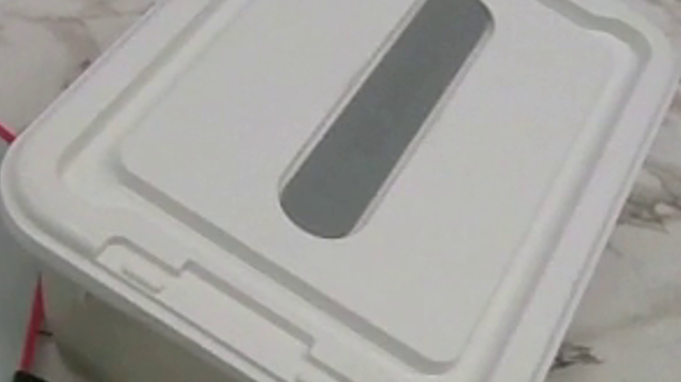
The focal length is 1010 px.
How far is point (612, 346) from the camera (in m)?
0.590
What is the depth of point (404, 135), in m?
0.416
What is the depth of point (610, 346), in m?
0.589
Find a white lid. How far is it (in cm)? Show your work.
Position in the image: (378, 86)
Edge pixels: (143, 17), (584, 286)
Size in pixels = √((584 - 143)² + (286 - 17)²) = 517 px
Actual size ≈ 20.9 cm
Depth = focal length · actual size / size in pixels = 1010 · 20.9 / 517 = 40.8 cm
